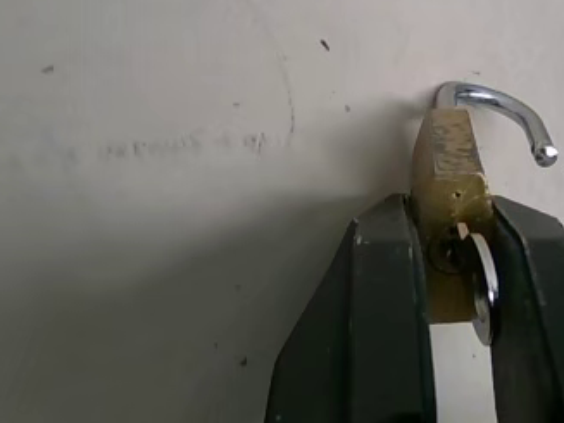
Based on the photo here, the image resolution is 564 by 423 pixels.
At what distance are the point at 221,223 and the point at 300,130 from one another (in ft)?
0.059

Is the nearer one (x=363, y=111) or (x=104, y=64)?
(x=104, y=64)

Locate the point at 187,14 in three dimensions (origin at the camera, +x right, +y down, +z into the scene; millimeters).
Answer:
(-11, -24, 83)

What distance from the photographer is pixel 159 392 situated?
0.080m

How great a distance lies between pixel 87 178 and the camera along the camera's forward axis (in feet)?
0.249

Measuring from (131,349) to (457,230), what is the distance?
4.5 centimetres

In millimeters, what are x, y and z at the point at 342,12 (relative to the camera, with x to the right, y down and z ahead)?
(9, -30, 100)

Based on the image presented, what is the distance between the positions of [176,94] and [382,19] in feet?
0.132

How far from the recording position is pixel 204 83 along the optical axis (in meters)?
0.085

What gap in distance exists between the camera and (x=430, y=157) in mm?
100

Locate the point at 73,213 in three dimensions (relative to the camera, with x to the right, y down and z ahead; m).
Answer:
(-0.021, 0.000, 0.075)

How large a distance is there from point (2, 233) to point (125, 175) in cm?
1.4

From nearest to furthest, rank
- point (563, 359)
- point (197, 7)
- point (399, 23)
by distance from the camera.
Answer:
point (563, 359) → point (197, 7) → point (399, 23)

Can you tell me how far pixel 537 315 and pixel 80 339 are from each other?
0.048 metres

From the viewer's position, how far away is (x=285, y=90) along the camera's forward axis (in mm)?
93

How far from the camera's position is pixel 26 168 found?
72 millimetres

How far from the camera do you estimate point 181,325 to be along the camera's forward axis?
0.082 meters

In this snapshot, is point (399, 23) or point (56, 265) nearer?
point (56, 265)

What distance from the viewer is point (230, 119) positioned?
0.286ft

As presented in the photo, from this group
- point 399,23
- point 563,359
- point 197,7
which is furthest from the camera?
point 399,23

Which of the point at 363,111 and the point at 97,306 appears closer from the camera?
the point at 97,306

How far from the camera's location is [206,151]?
0.085 meters
